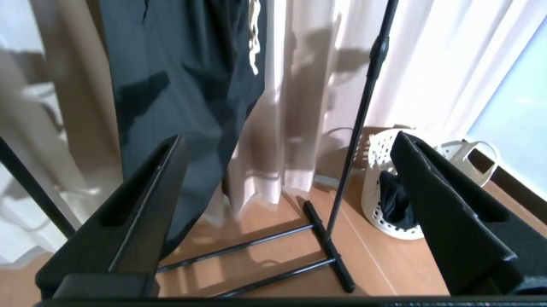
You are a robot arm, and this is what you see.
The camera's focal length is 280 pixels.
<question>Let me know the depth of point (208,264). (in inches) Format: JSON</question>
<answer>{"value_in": 41.5}</answer>
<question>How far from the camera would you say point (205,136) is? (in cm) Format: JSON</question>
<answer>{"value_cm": 42.5}</answer>
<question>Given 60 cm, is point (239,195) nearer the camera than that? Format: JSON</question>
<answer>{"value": false}</answer>
